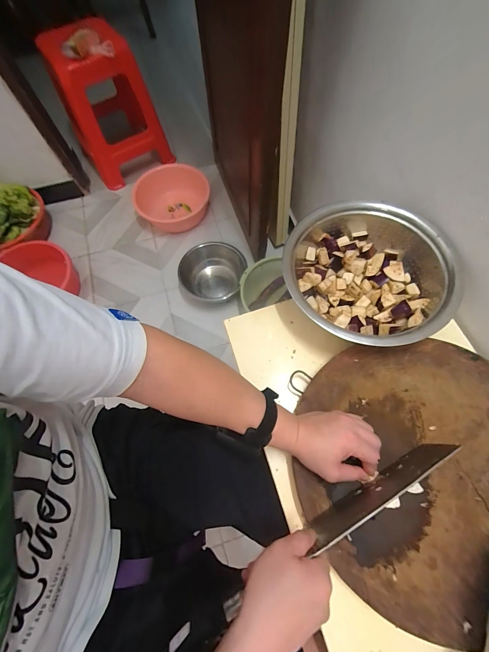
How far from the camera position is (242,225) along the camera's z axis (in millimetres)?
1049

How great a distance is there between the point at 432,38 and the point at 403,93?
12.4cm

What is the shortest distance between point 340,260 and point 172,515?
0.510 metres

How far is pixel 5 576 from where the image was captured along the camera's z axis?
0.198m

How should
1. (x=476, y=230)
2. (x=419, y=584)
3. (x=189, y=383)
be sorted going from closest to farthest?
(x=189, y=383), (x=419, y=584), (x=476, y=230)

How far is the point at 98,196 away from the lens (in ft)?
4.210

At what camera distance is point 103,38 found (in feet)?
2.967

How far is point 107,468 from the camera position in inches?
13.88

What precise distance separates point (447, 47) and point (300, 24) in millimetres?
392

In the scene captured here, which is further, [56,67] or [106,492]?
[56,67]

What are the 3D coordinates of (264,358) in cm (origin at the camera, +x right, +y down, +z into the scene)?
(3.6, 6.0, 48.6)

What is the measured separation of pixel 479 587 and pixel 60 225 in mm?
1575

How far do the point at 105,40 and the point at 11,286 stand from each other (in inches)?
47.10

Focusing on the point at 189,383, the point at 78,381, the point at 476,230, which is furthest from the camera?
the point at 476,230

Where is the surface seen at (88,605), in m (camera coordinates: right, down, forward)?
(-0.170, 0.305, 0.293)

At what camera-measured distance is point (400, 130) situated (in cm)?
88.8

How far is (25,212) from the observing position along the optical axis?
104.7cm

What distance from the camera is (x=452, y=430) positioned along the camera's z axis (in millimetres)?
392

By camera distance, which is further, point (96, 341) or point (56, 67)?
point (56, 67)

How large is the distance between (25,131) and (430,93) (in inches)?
52.66

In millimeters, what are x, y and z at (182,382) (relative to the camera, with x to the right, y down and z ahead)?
(-66, 60, 286)

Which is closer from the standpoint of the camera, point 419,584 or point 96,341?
point 96,341

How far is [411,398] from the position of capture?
1.359 ft
